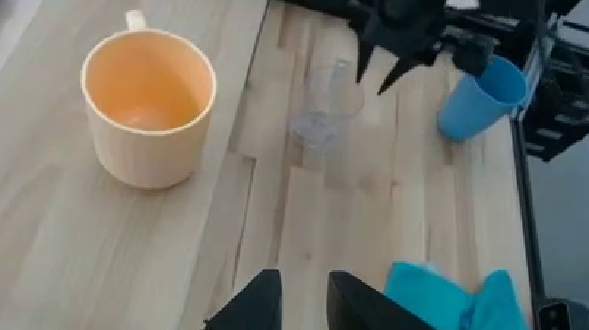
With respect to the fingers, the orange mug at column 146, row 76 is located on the left.
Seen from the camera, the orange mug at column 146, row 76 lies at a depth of 34.3 cm.
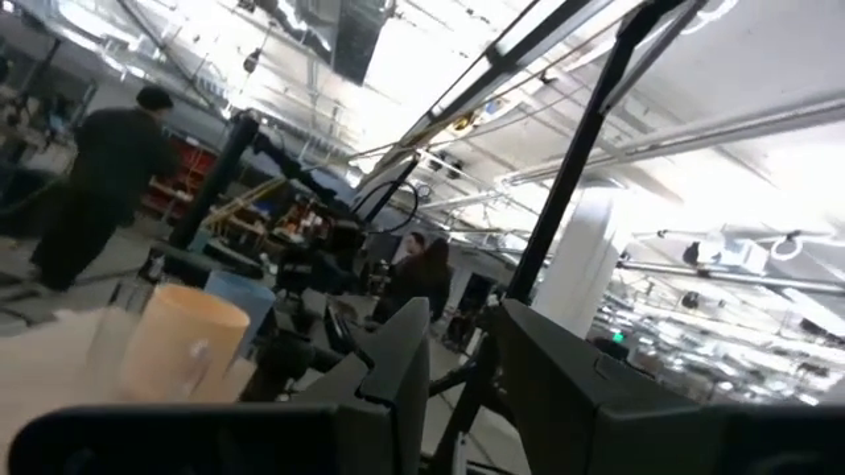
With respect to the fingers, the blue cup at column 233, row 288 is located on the left.
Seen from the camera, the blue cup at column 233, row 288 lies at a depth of 47.5 cm.
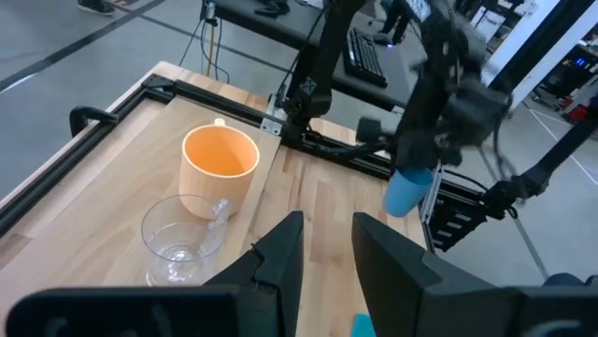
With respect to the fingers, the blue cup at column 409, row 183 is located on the right.
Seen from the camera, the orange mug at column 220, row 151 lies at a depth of 37.5 cm.
